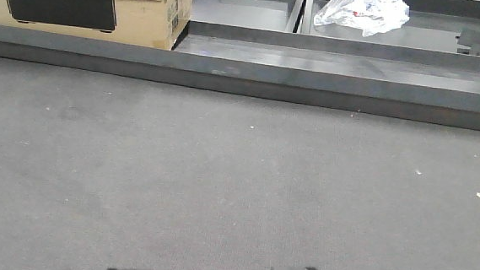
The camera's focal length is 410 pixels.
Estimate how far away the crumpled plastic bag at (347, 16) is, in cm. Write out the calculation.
Real size ≈ 32.1 cm
Edge pixels: (314, 16), (408, 16)
Size in pixels = 408 − 314 = 94 px
Depth = focal length × real size / size in pixels = 410 × 32.1 / 94 = 140.0 cm
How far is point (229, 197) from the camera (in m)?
0.66
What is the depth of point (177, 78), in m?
0.90
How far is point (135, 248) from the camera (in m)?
0.57
